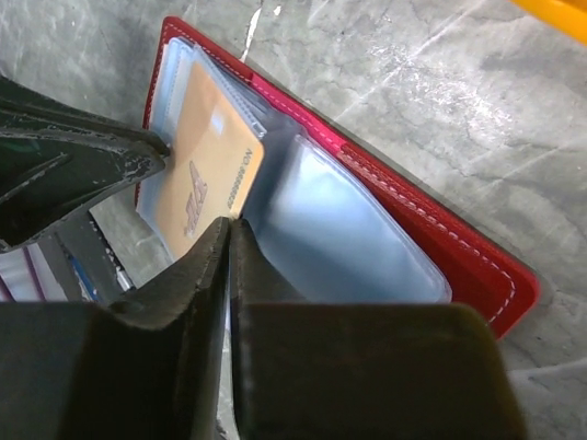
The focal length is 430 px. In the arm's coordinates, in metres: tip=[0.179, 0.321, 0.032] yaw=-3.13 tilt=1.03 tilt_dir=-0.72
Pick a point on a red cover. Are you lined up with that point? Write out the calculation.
Red cover: pixel (487, 280)
Where the gripper would land if lowered straight down: (266, 218)
Error right in the image ≈ 0.077 m
Error up in the image ≈ 0.006 m (as if seen from straight overhead; perspective puts the point's pixel below the landing spot)
Image right, in the arm's axes = (cos(yaw), sin(yaw)) = (cos(-3.13), sin(-3.13)) = (-1.000, -0.012)
Image up, in the arm's axes = (-sin(yaw), cos(yaw)) = (0.012, -1.000)
Move = error right * image right + error up * image up = 0.077 * (-1.000, -0.012) + 0.006 * (0.012, -1.000) = (-0.077, -0.007) m
Goal = tip + move = (0.179, 0.321) + (-0.077, -0.007) = (0.102, 0.314) m
Length of the move = sqrt((-0.077)^2 + (-0.007)^2) = 0.077 m
Lined up (within 0.02 m)? 0.077 >= 0.02, so no
